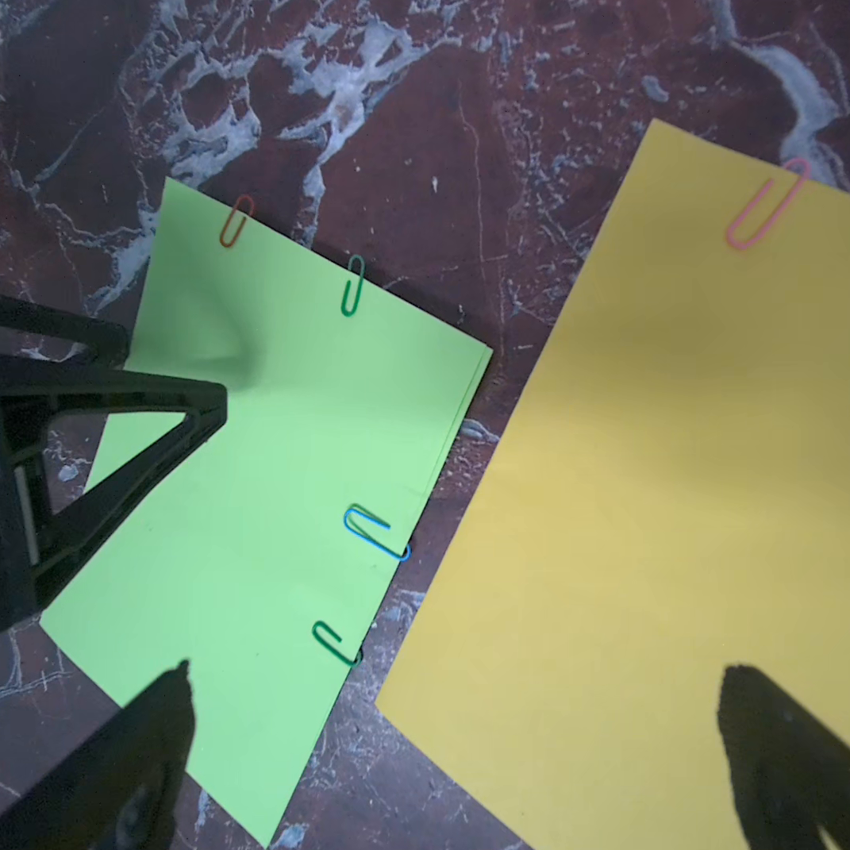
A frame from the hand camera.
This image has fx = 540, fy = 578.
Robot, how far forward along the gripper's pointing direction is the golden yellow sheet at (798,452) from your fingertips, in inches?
approximately 2.7 inches
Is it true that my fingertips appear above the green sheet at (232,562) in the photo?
no
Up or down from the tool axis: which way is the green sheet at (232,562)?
down
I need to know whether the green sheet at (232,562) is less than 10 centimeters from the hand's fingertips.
no
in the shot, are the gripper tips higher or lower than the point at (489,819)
higher
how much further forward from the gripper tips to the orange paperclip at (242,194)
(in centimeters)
approximately 16.7 centimeters
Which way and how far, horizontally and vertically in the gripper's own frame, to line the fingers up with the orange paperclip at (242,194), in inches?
left: 3.5 inches, up: 2.2 inches
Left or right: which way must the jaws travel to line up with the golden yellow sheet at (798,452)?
right
